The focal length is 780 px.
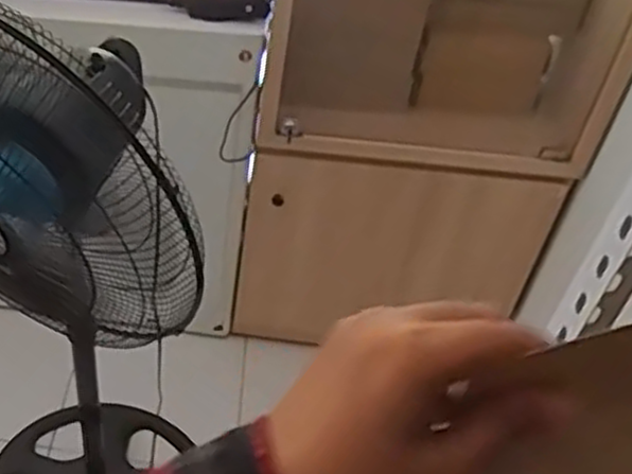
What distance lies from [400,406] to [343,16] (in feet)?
4.099

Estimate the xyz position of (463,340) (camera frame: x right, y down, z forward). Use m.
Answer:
(0.048, 0.036, 0.288)

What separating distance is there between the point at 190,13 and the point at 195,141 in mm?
239

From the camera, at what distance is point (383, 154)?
1.623 m

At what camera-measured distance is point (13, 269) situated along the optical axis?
0.812 metres

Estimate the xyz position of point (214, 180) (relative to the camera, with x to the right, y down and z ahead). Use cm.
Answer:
(-20.3, -11.3, 156.1)

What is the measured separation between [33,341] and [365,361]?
5.928ft

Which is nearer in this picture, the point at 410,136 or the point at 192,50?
the point at 192,50

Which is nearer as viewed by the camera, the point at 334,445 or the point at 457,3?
the point at 334,445

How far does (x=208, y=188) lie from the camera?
1.561 m

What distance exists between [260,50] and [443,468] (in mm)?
1232

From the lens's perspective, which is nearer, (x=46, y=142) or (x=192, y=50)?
(x=46, y=142)

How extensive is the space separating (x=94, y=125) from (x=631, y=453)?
0.615 meters

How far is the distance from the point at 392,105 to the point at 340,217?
24.3 centimetres

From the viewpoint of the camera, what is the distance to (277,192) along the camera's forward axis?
160.3 cm

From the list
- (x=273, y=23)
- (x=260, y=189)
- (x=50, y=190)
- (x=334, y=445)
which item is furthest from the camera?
(x=260, y=189)

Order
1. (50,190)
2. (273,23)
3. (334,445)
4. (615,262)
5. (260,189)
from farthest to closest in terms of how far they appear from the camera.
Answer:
(260,189)
(273,23)
(50,190)
(615,262)
(334,445)

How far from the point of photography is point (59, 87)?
873 mm

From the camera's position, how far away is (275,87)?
1485 mm

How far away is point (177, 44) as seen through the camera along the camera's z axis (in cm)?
140.4

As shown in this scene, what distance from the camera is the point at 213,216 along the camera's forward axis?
1.608m

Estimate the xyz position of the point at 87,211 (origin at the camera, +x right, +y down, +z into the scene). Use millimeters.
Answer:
(-258, -29, 856)

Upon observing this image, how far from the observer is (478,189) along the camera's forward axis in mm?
1651
